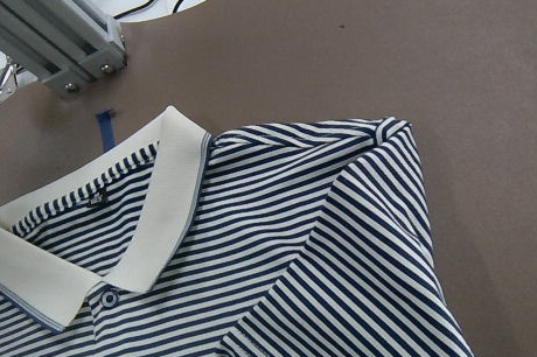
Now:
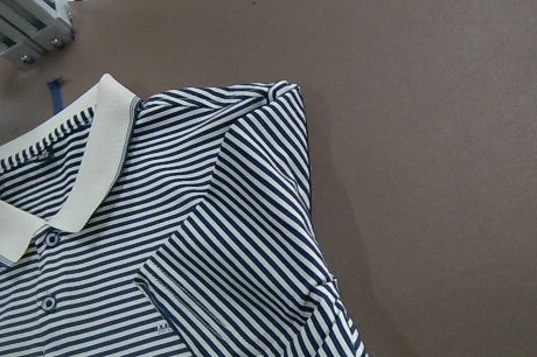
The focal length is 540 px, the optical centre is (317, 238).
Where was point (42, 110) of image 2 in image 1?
[90, 146]
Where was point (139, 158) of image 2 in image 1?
[214, 203]
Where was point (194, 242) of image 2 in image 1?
[290, 307]
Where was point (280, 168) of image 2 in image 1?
[400, 222]
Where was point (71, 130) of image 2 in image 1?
[129, 170]
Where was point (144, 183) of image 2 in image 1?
[221, 234]
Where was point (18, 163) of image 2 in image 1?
[64, 208]
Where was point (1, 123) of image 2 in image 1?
[40, 158]
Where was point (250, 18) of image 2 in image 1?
[339, 44]
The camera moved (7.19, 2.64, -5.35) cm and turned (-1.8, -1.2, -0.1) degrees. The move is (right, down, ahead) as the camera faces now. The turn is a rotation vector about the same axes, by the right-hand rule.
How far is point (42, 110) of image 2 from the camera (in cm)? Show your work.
In image 1: (90, 146)
Lens distortion: small
With the camera's turn undone = (90, 146) rotated by (1.8, 1.2, 0.1) degrees = (102, 129)
Disparity in x = 102 - 42 = 60 px
Pixels from centre = 102 - 317 = -215 px
Depth = (focal length * move right - pixels from centre * move ahead) / disparity = (540 * 7.19 - (-215) * (-5.35)) / 60 = (3882.6 - 1150.25) / 60 = 2732.35 / 60 = 45.5 cm
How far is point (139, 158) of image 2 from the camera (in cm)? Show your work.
In image 1: (214, 203)
Lens distortion: small
With the camera's turn undone = (214, 203) rotated by (1.8, 1.2, 0.1) degrees = (226, 186)
Disparity in x = 226 - 139 = 87 px
Pixels from centre = 226 - 317 = -91 px
Depth = (focal length * move right - pixels from centre * move ahead) / disparity = (540 * 7.19 - (-91) * (-5.35)) / 87 = (3882.6 - 486.85) / 87 = 3395.75 / 87 = 39.0 cm
